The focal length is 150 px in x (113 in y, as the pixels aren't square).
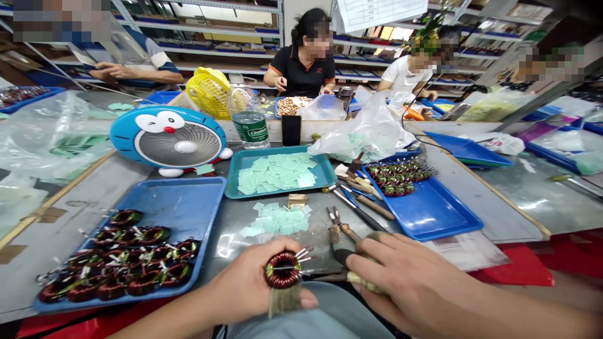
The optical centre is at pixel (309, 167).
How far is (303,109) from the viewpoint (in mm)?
629

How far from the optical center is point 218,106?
585 millimetres

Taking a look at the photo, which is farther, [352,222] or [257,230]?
[352,222]

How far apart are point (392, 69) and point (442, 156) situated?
39.51 inches

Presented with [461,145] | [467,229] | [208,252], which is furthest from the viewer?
[461,145]

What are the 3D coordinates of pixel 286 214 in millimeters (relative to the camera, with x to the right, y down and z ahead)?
(-63, 173, 411)

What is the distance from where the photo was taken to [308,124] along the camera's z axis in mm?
593

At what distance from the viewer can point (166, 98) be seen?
0.87 metres

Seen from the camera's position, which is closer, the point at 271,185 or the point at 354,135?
the point at 271,185

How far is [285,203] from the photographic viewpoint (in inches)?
17.50

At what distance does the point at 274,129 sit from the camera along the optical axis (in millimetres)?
592

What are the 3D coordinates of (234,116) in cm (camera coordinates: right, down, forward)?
(-22.5, -20.5, 45.0)

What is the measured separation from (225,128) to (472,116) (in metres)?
1.20

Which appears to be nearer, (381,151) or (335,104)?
(381,151)

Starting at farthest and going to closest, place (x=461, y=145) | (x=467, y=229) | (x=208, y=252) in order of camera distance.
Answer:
1. (x=461, y=145)
2. (x=467, y=229)
3. (x=208, y=252)

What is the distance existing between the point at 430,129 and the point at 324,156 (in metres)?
0.58

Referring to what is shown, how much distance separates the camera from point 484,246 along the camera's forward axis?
0.42 metres

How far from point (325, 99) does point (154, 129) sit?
1.748ft

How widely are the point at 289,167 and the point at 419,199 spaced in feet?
1.53

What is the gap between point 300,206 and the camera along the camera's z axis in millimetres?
435

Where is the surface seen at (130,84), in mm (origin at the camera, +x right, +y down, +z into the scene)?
(-1142, -708, 952)

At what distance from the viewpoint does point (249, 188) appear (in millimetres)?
463

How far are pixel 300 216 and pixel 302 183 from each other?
0.438 feet
